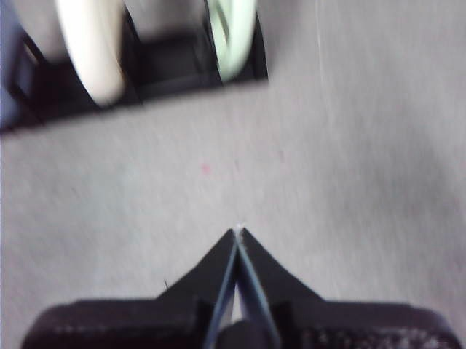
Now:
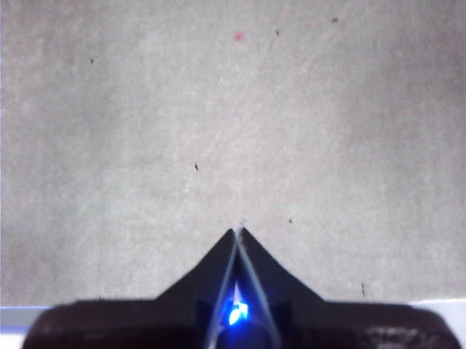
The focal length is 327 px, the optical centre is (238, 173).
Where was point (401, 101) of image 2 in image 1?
[343, 218]
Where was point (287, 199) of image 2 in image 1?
hidden
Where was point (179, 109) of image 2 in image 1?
[153, 232]
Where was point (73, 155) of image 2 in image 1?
[45, 282]
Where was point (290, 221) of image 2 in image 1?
hidden
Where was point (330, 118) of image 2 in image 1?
[286, 234]
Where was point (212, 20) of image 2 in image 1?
[184, 158]
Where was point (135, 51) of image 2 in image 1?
[116, 185]
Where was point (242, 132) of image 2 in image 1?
hidden
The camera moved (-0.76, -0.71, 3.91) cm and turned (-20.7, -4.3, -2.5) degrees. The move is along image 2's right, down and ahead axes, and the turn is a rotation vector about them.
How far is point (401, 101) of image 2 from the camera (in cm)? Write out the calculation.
Same point in image 1: (343, 218)
Lens distortion: small
Corrected for the turn = (343, 218) rotated by (20.7, 4.3, 2.5) degrees = (373, 103)
Disparity in x = 373 - 401 = -28 px
Pixels from centre = 373 - 238 = 135 px
Depth = (focal length · move right - pixels from centre · move ahead) / disparity = (327 · (-0.76) - 135 · 3.91) / (-28) = (-248.52 - 527.85) / (-28) = -776.37 / (-28) = 27.7 cm
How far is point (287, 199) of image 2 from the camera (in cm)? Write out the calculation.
Same point in image 1: hidden, so can't triangulate
Estimated depth ≈ 29.7 cm
